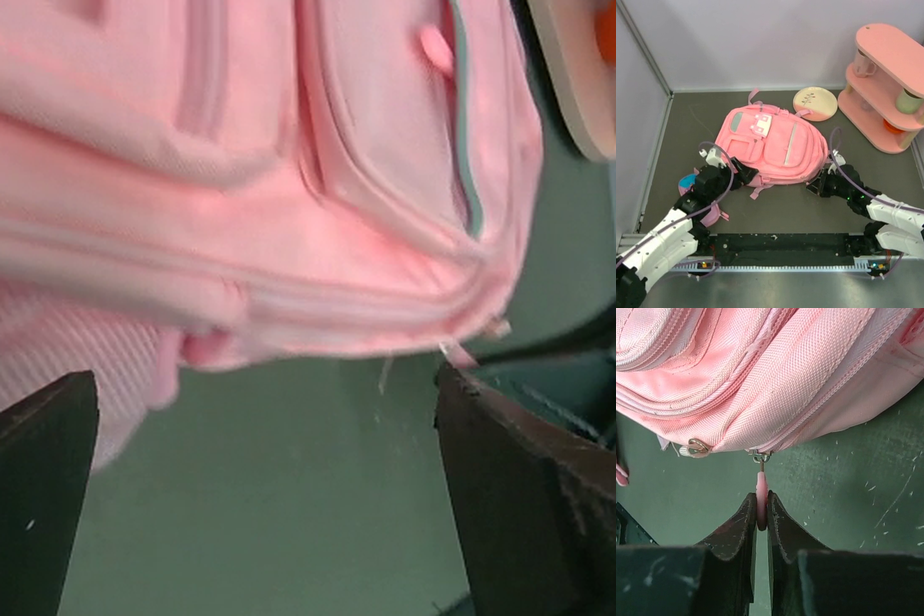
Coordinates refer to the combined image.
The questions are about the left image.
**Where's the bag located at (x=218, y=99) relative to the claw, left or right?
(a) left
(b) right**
(a)

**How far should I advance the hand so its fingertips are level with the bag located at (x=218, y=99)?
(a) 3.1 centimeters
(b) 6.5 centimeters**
(b)

